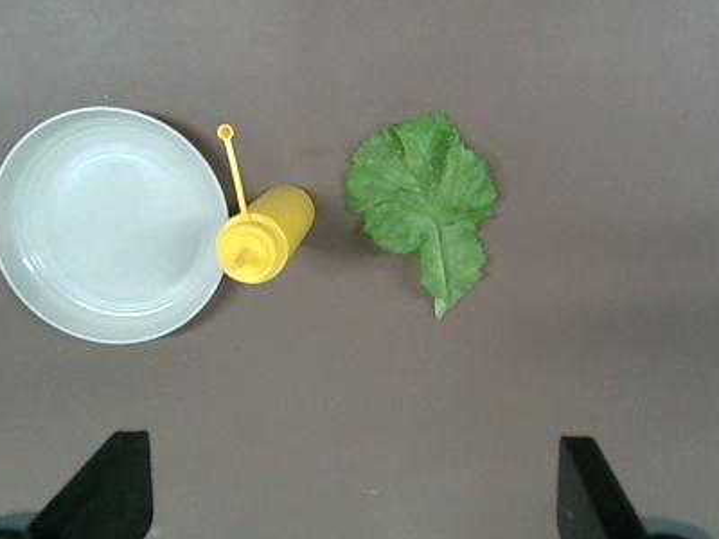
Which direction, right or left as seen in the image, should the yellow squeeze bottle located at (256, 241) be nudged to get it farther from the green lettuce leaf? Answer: Left.
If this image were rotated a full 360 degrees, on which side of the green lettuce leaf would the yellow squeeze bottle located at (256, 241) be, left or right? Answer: Left.
